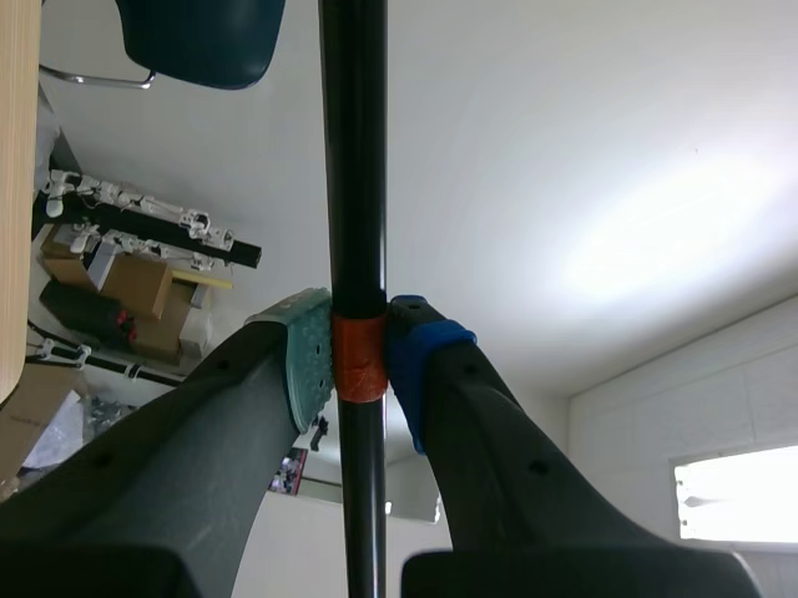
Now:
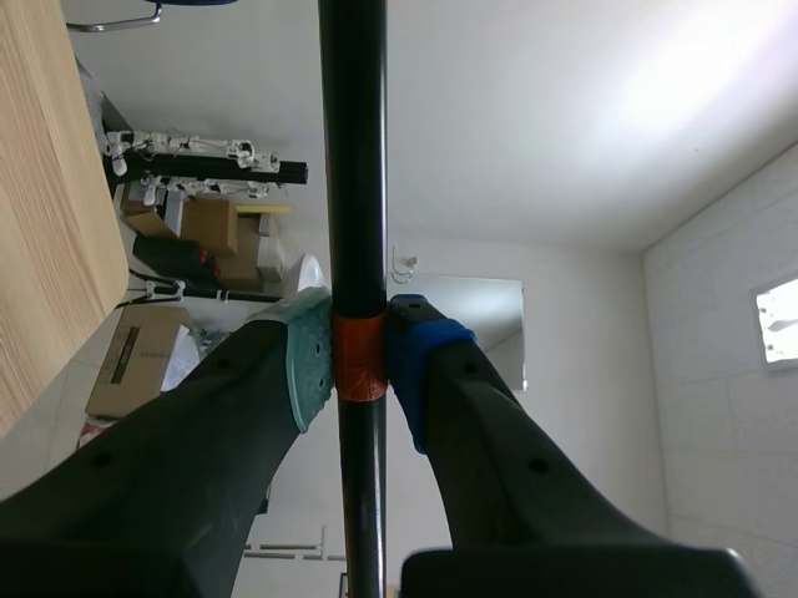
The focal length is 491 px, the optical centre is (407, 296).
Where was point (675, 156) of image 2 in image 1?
[615, 318]
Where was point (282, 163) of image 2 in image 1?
[236, 243]
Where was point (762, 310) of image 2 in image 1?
[679, 483]
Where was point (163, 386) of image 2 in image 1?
[28, 460]
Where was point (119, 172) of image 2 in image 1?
[52, 213]
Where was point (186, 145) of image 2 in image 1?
[137, 202]
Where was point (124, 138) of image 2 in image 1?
[69, 180]
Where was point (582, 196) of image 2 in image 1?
[525, 335]
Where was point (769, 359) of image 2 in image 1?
[683, 535]
